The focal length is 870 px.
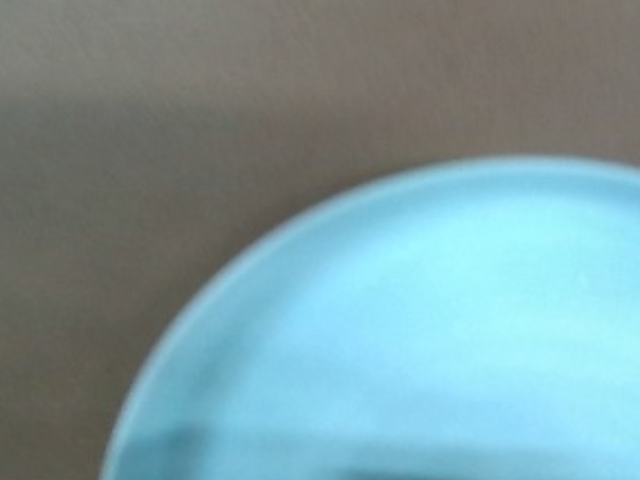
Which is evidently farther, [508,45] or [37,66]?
[37,66]

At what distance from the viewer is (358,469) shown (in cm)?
19.7

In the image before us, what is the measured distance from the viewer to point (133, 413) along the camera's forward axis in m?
0.189

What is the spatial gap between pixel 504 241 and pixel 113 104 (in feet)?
0.292

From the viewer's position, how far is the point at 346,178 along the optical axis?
18.8 cm

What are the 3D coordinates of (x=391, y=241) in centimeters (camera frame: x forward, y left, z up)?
(18.4, -1.6, 0.0)

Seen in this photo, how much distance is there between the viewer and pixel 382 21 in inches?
7.11

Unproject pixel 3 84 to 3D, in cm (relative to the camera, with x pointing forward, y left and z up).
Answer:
(20.0, 6.8, 3.4)

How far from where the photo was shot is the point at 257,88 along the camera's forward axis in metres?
0.189

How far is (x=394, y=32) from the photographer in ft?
0.592

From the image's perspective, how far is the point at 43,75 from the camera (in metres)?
0.198

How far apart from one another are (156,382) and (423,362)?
5.6cm

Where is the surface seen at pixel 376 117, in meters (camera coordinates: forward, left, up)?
(0.184, -0.012, 0.026)

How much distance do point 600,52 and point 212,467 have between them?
0.125 m

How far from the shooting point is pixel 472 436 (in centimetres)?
19.1

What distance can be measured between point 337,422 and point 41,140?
0.295ft

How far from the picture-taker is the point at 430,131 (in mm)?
183

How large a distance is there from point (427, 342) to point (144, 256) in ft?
0.215

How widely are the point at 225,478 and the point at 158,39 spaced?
9.8 cm
